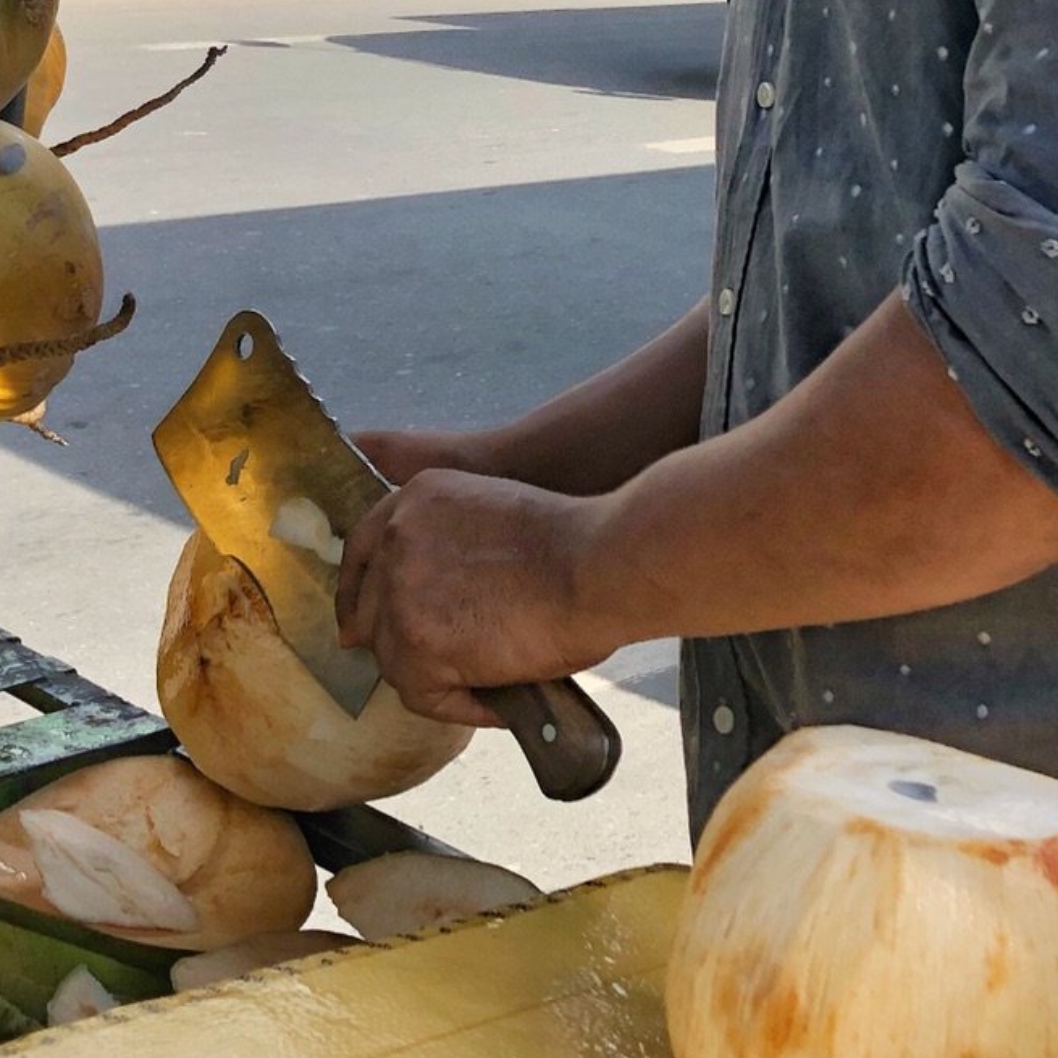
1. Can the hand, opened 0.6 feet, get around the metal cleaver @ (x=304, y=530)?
Yes
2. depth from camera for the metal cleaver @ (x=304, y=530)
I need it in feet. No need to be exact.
About 5 feet
